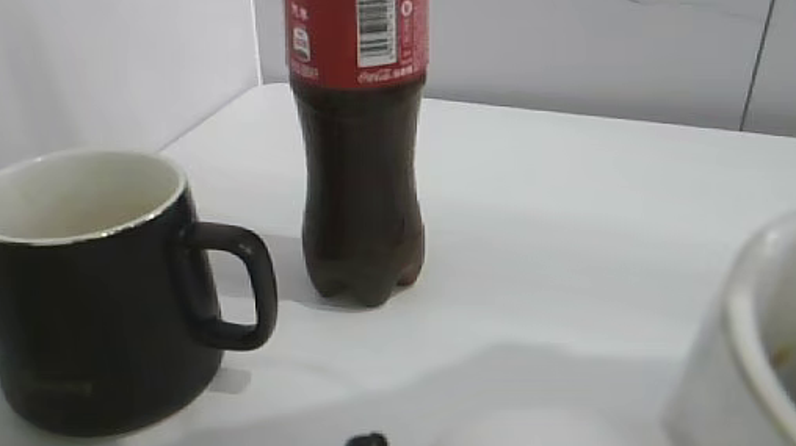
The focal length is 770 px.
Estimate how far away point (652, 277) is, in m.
0.401
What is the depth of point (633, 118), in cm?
60.1
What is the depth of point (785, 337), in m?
0.104
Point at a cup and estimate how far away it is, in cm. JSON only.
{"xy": [86, 241], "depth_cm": 26.4}
